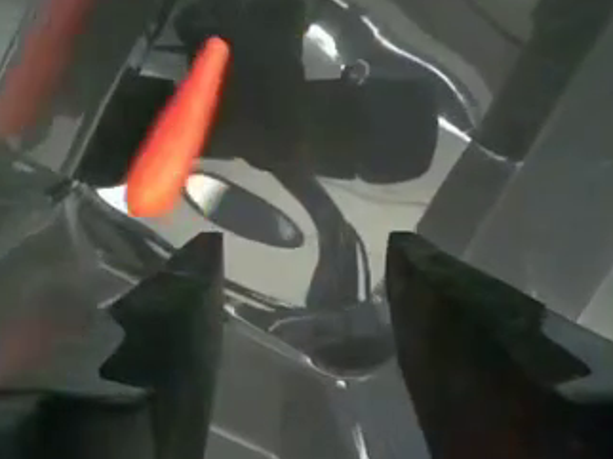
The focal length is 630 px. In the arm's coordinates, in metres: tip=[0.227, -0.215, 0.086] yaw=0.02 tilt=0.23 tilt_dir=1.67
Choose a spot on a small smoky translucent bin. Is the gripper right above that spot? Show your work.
Small smoky translucent bin: pixel (284, 107)
Going straight down, the gripper lands at: (300, 181)
Offset right in the picture ≈ -0.006 m
Offset up in the picture ≈ 0.024 m
Picture right, in the arm's axes = (cos(yaw), sin(yaw)) = (cos(0.02), sin(0.02)) = (1.000, 0.020)
Picture up, in the arm's axes = (-sin(yaw), cos(yaw)) = (-0.020, 1.000)
Move = offset right × picture right + offset up × picture up = -0.006 × (1.000, 0.020) + 0.024 × (-0.020, 1.000) = (-0.006, 0.024) m
Target = tip + move = (0.227, -0.215) + (-0.006, 0.024) = (0.221, -0.191) m
Distance to move = √((-0.006)² + 0.024²) = 0.025 m
Lined up (within 0.02 m)? 0.025 ≥ 0.02, so no
